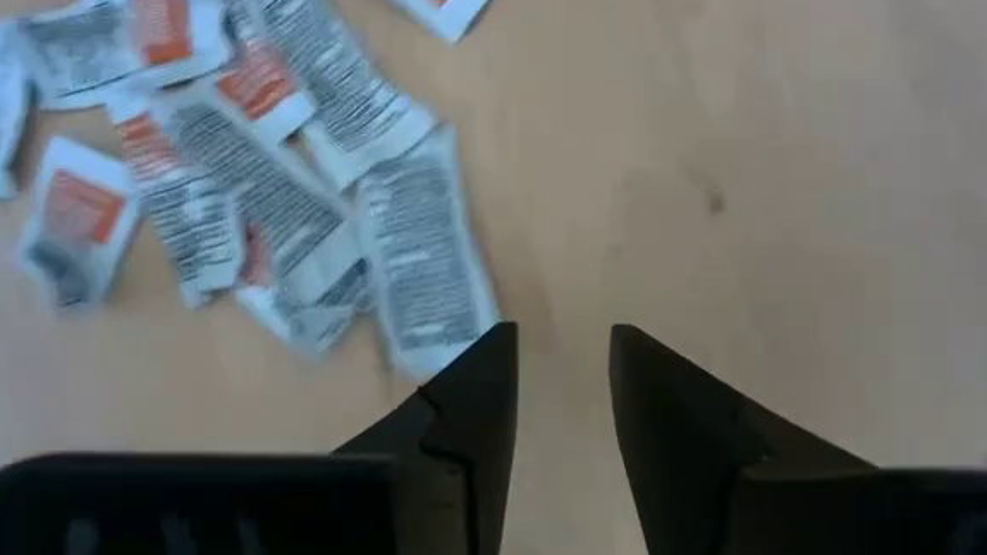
Length of the straight line joining the small packet at 78,234 and the white packet at 372,122? Round it. About 9 centimetres.
How far does the small packet at 78,234 extend at its longest? Round it. About 4 centimetres.
Report the depth value at the white packet at 372,122. Round it. About 14 centimetres.
